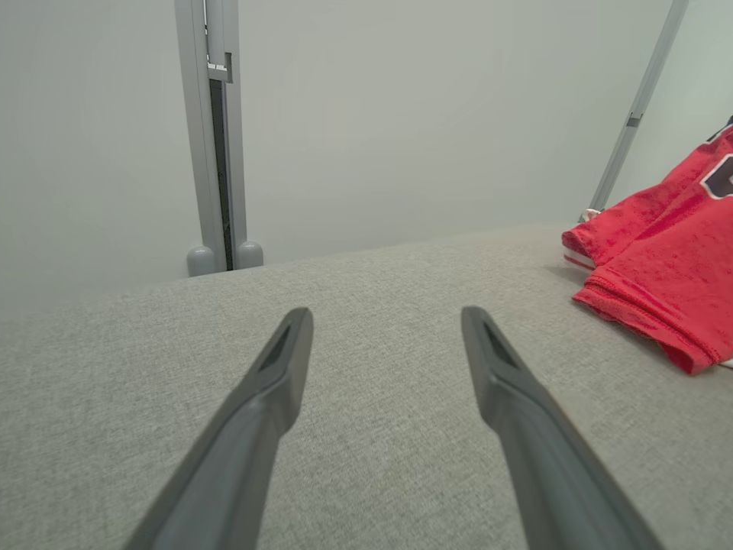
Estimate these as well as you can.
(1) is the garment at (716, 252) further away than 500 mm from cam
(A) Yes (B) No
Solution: B
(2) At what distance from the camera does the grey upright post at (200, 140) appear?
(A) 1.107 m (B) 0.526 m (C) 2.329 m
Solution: B
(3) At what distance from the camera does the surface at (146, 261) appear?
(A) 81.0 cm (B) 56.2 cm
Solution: B
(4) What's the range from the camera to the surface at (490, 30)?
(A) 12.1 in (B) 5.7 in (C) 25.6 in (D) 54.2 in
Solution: C
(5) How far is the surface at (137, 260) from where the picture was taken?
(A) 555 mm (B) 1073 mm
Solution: A
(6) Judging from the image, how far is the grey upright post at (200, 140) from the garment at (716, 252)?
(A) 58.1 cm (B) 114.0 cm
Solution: A
